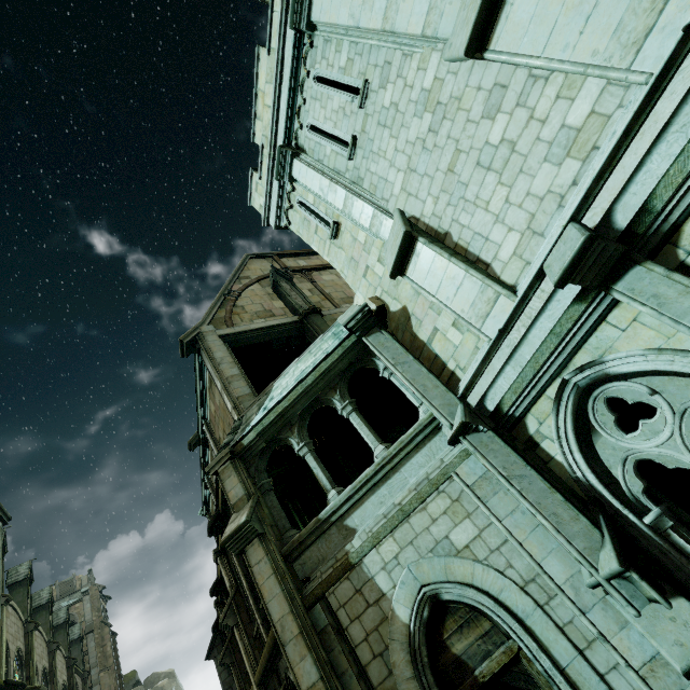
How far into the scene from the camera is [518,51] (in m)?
4.37

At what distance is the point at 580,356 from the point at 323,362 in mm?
5075

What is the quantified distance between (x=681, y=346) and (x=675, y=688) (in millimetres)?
4120

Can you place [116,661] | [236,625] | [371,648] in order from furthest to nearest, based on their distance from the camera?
[116,661] > [236,625] > [371,648]

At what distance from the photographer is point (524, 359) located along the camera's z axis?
17.2 ft

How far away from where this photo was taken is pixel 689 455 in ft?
14.0

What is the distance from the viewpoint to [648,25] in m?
3.41

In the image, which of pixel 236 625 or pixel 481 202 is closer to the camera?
pixel 481 202

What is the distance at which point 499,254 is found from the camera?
5.44 m

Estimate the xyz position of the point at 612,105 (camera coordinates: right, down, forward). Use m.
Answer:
(3.08, -2.76, 3.97)

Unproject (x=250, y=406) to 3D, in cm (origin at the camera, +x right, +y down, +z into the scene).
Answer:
(-272, 178, 993)

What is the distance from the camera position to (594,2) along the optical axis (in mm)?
3695

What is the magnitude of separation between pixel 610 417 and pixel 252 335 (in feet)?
36.5

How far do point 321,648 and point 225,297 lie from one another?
1243 centimetres

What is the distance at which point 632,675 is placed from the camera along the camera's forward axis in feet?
14.2

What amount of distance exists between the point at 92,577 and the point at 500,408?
66.0 meters

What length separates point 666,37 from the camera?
333cm

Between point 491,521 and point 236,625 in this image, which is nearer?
point 491,521

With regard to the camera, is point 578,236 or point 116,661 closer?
point 578,236

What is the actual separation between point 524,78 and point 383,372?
5570 millimetres

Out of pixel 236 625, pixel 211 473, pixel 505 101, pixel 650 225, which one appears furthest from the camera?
pixel 236 625

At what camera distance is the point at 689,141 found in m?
3.42

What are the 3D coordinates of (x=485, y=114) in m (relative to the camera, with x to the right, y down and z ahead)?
(2.15, -3.52, 5.27)
